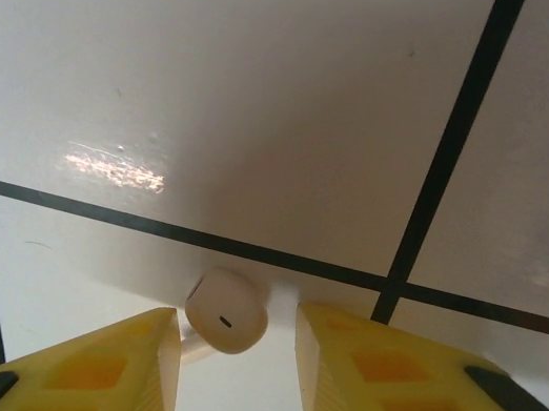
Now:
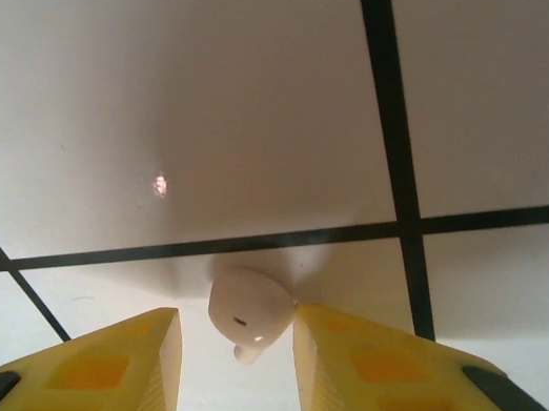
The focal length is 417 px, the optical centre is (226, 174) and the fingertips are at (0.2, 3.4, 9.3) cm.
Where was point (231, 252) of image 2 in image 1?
[221, 252]
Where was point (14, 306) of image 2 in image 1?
out of view
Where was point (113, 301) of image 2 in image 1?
[72, 258]
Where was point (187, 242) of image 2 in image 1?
[187, 228]
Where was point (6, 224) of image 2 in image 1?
out of view
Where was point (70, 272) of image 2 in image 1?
[41, 213]
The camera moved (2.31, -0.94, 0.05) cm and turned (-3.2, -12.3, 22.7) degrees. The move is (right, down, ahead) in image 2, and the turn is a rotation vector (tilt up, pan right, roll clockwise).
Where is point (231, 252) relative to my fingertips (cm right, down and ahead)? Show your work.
In image 1: (221, 252)
Lens distortion: small
Without the rotation = (221, 252) rotated by (3.2, 12.3, -22.7) degrees = (336, 208)
Shift in x = 336 − 231 = 105 px
Pixels from centre = 336 − 226 = 110 px
Depth = (focal length × move right − pixels from centre × move ahead) / shift = (417 × 2.31 − 110 × 0.05) / 105 = (963.27 − 5.5) / 105 = 957.77 / 105 = 9.1 cm
Right of the camera = (x − centre x) × depth / focal length = (231 − 226) × 9.1 / 417 = 0.1 cm
Down from the camera = (y − centre y) × depth / focal length = (252 − 174) × 9.1 / 417 = 1.7 cm
Offset = (right, down, depth) − fingertips = (0.1, 1.7, 9.1) − (0.2, 3.4, 9.3) = (-0.1, -1.7, -0.2) cm
Between the fingers? maybe
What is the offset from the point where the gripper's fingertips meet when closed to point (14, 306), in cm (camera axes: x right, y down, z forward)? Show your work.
In image 1: out of view, so can't triangulate
Estimated depth ≈ 12.2 cm
Right of the camera = (x − centre x) × depth / focal length = (14 − 226) × 12.2 / 417 = -6.2 cm
Down from the camera = (y − centre y) × depth / focal length = (306 − 174) × 12.2 / 417 = 3.9 cm
Offset = (right, down, depth) − fingertips = (-6.2, 3.9, 12.2) − (0.2, 3.4, 9.3) = (-6.4, 0.5, 2.9) cm
Between the fingers? no
